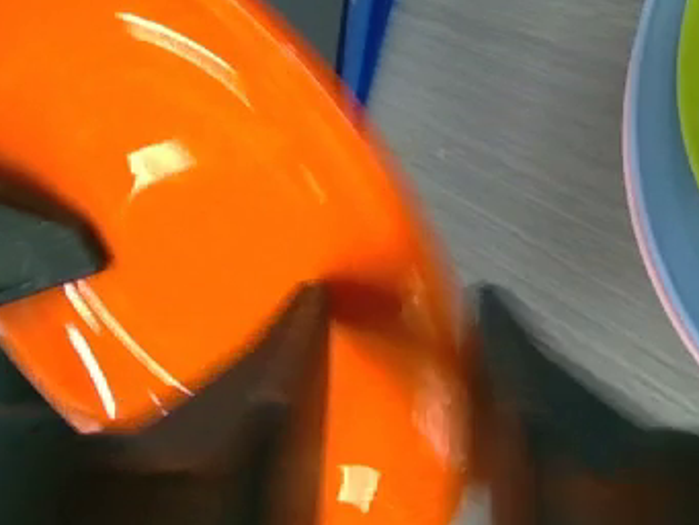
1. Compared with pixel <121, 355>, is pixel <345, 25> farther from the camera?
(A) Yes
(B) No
(A)
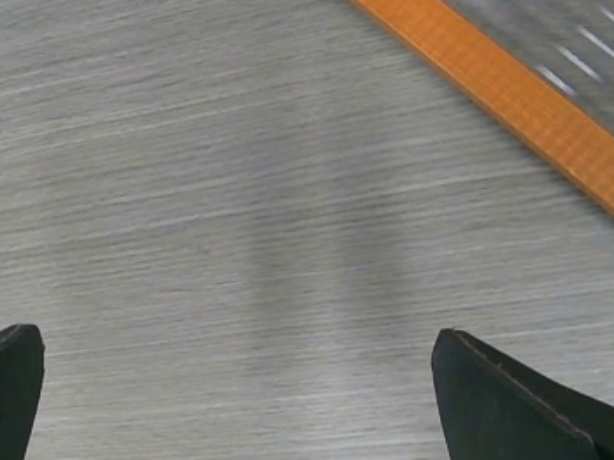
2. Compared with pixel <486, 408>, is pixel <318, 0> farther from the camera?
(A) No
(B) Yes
(B)
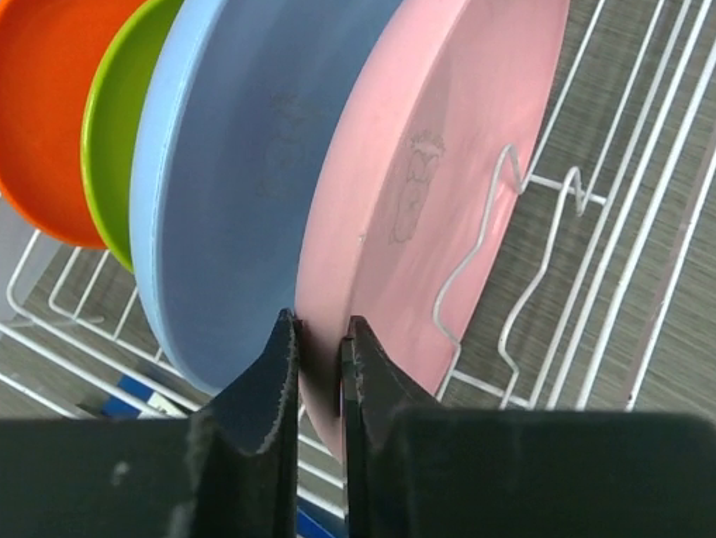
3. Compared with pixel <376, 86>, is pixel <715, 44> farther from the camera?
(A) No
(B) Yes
(B)
